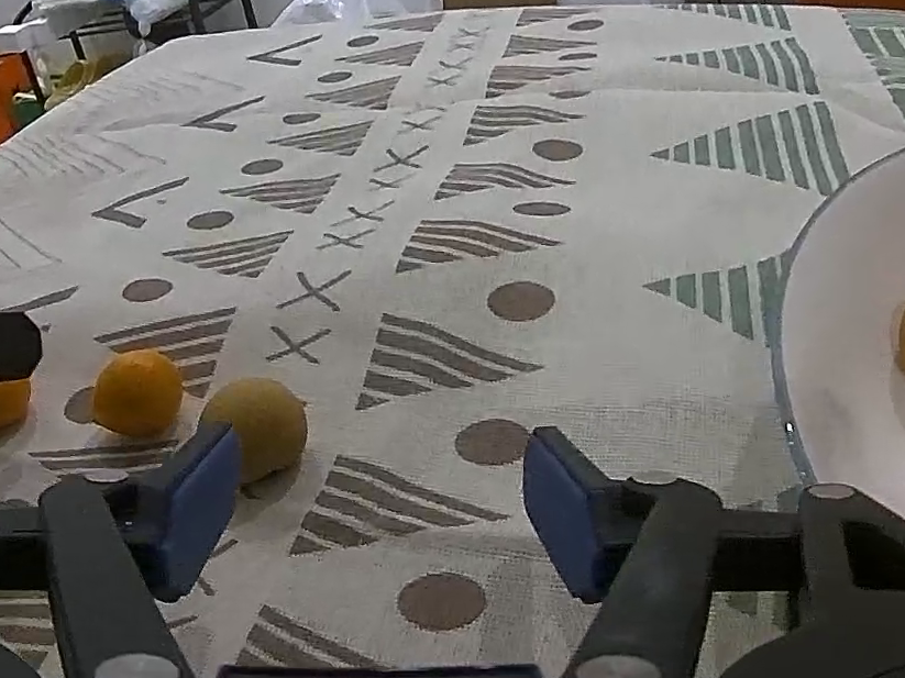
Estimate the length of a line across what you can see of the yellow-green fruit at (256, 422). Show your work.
Actual size: about 2.5 cm
Opposite edges: (228, 384), (289, 465)
Apparent size = sqrt((289 - 228)^2 + (465 - 384)^2) = 101 px
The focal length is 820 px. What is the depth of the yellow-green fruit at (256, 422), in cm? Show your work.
Depth = focal length * actual size / apparent size = 820 * 2.5 / 101 = 20.3 cm
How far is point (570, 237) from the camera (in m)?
0.250
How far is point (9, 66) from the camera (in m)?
2.183
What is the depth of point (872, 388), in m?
0.159
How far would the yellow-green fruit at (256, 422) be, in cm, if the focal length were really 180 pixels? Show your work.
Depth = focal length * actual size / apparent size = 180 * 2.5 / 101 = 4.5 cm
